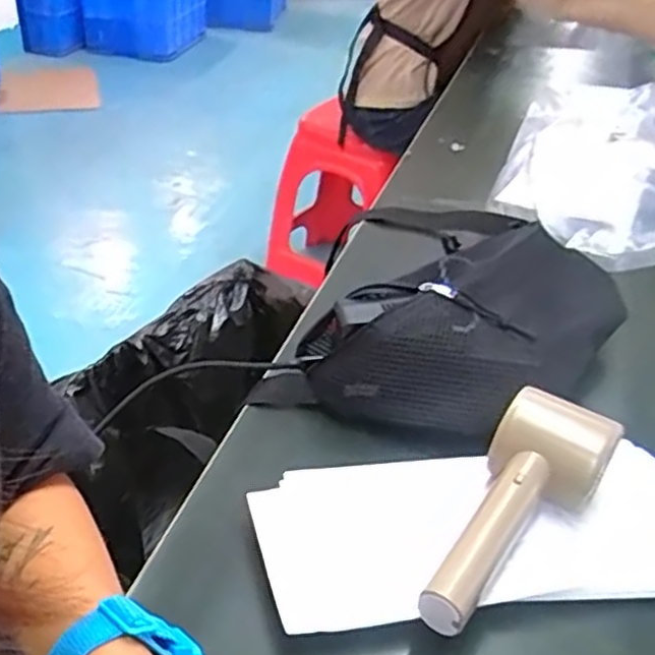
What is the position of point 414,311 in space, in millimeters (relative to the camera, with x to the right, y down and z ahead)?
(58, -9, 502)

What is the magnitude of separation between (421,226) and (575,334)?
0.248 metres

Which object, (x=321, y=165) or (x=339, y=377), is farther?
(x=321, y=165)

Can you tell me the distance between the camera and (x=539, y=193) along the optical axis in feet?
2.630

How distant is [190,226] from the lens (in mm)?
2342

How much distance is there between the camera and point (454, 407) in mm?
483

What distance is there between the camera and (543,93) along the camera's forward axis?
1214 millimetres

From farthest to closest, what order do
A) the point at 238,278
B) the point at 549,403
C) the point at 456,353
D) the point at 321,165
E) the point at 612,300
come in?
the point at 321,165 > the point at 238,278 > the point at 612,300 > the point at 456,353 > the point at 549,403

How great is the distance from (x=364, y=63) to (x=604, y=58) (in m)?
0.456

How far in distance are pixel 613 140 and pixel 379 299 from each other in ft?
1.185

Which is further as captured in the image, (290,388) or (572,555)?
(290,388)

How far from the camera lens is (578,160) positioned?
76.6 centimetres

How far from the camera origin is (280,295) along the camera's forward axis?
2.974 feet

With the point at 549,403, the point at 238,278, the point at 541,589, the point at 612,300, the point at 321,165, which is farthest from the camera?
the point at 321,165

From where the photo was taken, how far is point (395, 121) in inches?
58.97

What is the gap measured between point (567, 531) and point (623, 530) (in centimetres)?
3.5

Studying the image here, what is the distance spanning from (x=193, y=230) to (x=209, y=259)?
114 mm

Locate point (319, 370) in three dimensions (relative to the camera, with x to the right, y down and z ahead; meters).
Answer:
(-0.007, 0.032, 0.509)

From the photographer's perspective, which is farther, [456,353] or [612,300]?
[612,300]

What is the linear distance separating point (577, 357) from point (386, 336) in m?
0.143

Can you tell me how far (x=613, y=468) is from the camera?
46.7 cm

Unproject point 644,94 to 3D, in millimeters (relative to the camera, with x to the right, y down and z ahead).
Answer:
(322, -238, 813)

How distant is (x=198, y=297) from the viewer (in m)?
0.862
